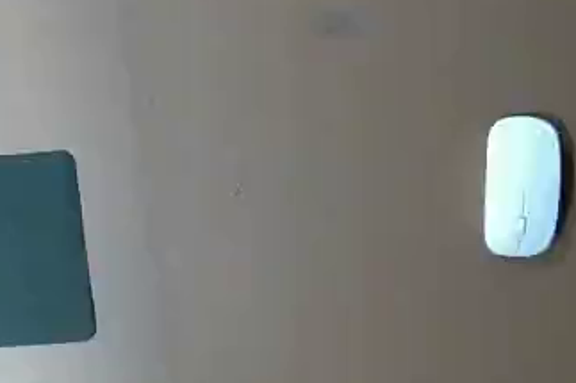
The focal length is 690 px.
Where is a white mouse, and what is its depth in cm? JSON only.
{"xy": [525, 143], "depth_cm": 53.9}
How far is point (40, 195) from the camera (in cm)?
57.9
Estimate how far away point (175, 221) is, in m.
0.577
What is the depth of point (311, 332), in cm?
58.2
